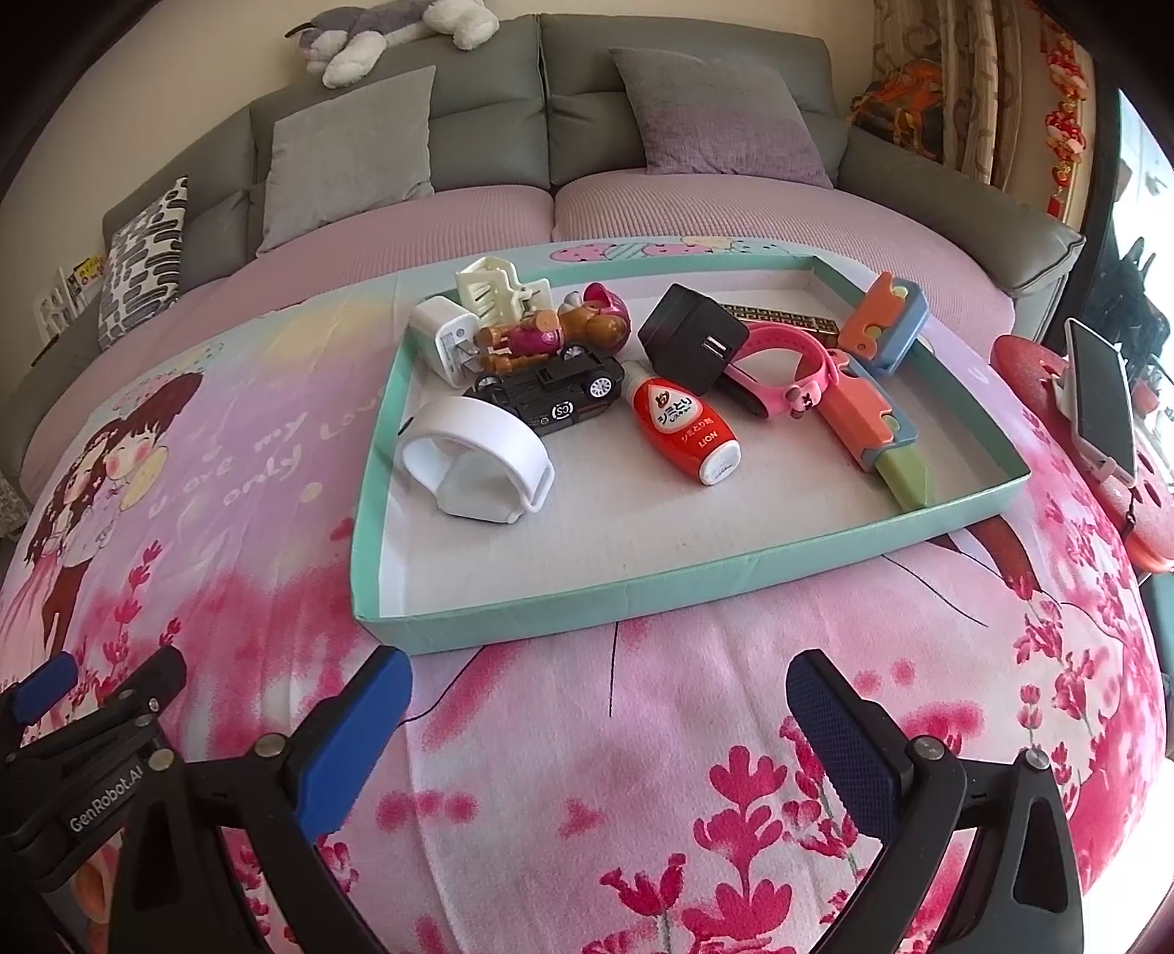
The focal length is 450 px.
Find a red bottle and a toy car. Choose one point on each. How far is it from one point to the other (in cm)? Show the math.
Red bottle: at (679, 422), depth ≈ 18.0 cm
Toy car: at (577, 385), depth ≈ 19.4 cm
Difference across the image ≈ 4.7 cm
Depth difference = 19.4 - 18.0 = 1.4 cm
Distance = √(difference across the image² + depth difference²) = √(4.7² + 1.4²) = 4.9 cm
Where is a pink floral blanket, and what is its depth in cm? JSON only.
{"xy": [609, 789], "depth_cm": 11.6}
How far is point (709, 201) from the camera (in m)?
0.49
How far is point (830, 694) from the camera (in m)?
0.08
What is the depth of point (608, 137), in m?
0.71
